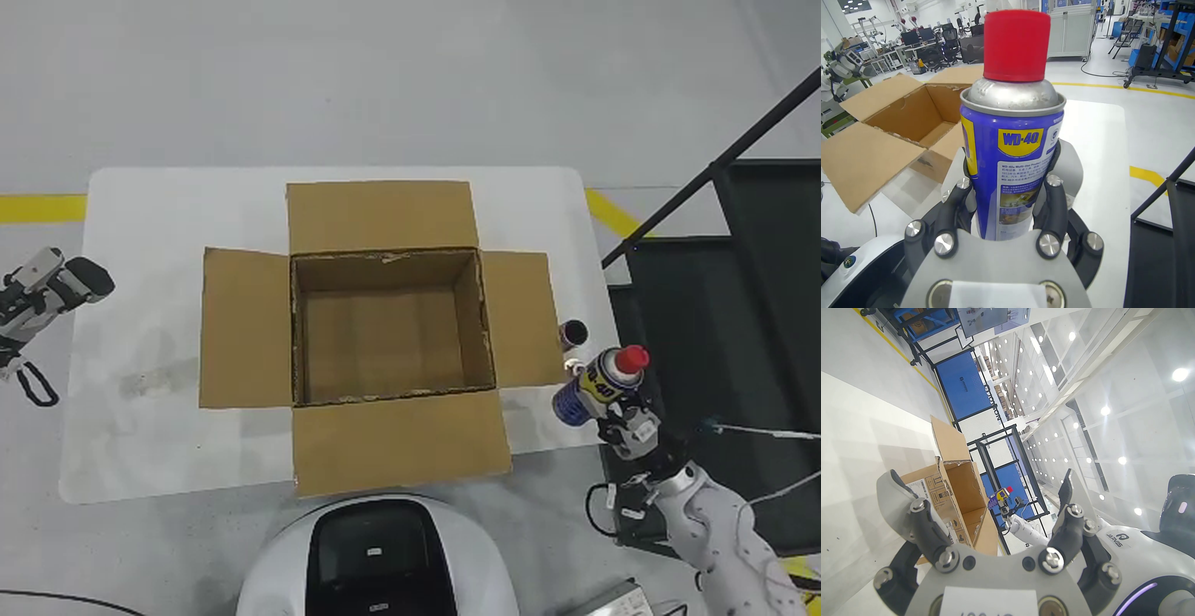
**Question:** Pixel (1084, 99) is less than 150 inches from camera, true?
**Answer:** Yes

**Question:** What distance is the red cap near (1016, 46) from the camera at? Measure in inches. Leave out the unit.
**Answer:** 2.4

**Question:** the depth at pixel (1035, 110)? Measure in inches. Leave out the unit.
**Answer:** 2.5

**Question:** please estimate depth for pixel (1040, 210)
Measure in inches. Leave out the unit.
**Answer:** 3.5

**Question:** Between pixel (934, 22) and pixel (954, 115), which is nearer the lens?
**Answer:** pixel (954, 115)

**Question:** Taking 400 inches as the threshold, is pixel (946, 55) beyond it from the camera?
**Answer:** No

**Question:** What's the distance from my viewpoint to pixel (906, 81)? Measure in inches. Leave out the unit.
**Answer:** 18.6

